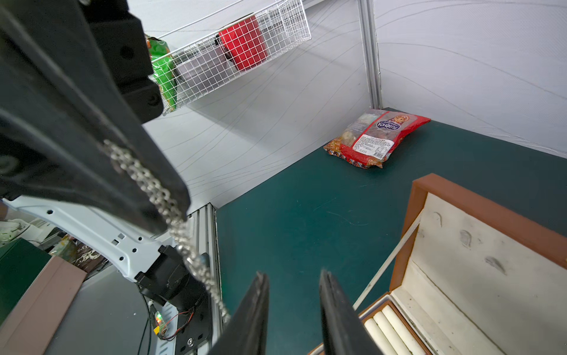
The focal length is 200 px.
(1) Should the jaws be shifted right to match up with the box at (x=477, y=293)?
Solution: yes
(2) Which vertical way does the arm shift, in its camera's picture, to aim straight at the box at (x=477, y=293)? Tell me briefly.
Solution: Down.
